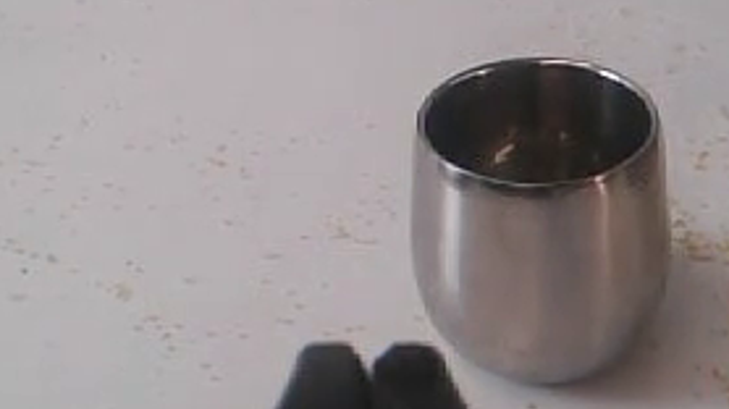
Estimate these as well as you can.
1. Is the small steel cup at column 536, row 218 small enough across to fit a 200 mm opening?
Yes
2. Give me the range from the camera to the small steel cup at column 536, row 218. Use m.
0.334 m
